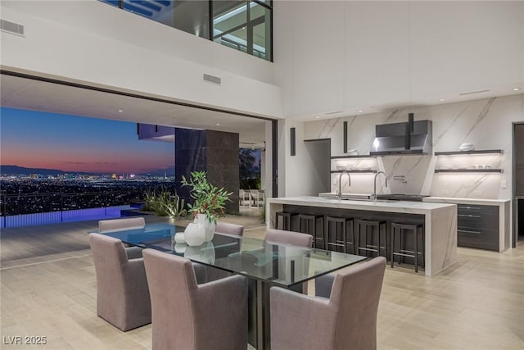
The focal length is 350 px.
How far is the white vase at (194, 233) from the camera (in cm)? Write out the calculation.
Opposite edges: (194, 222), (194, 246)
Real size ≈ 20.6 cm
Size in the image = 246 - 222 = 24 px
Depth = focal length · real size / size in the image = 350 · 20.6 / 24 = 300.4 cm
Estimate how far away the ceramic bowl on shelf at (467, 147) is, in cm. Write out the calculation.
Opposite edges: (458, 147), (474, 147)
Real size ≈ 28.4 cm
Size in the image = 474 - 458 = 16 px
Depth = focal length · real size / size in the image = 350 · 28.4 / 16 = 621.2 cm
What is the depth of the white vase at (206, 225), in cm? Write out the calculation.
Opposite edges: (197, 214), (212, 240)
Real size ≈ 26.7 cm
Size in the image = √((212 - 197)² + (240 - 214)²) = 30 px
Depth = focal length · real size / size in the image = 350 · 26.7 / 30 = 311.5 cm
